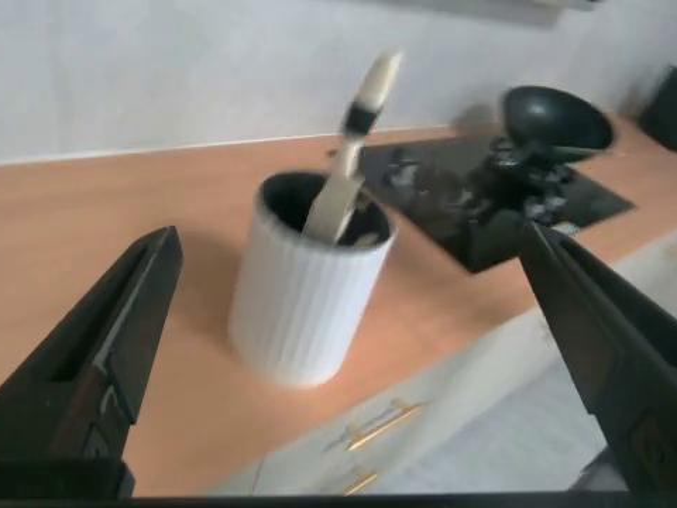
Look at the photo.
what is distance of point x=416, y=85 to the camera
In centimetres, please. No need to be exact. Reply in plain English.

In this image, the depth of point x=416, y=85 is roughly 111 centimetres.

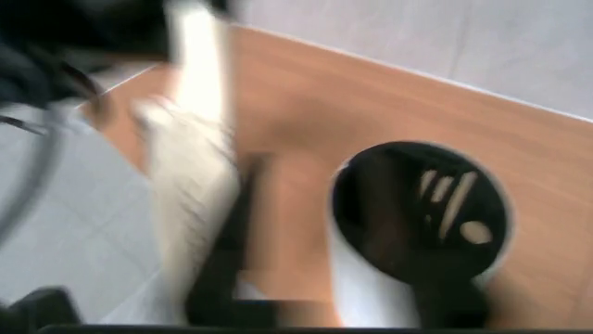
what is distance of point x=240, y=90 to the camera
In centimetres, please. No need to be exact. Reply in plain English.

In this image, the depth of point x=240, y=90 is roughly 79 centimetres.

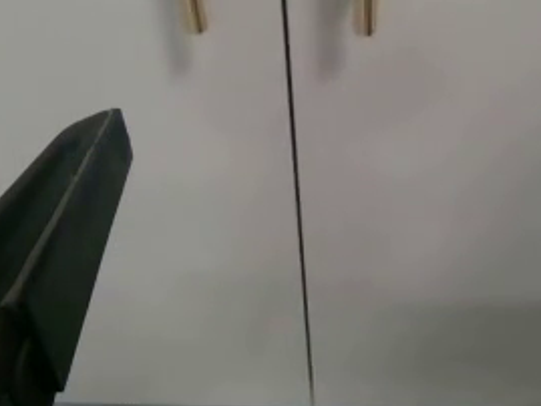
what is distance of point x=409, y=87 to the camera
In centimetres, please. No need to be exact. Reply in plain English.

In this image, the depth of point x=409, y=87 is roughly 32 centimetres.

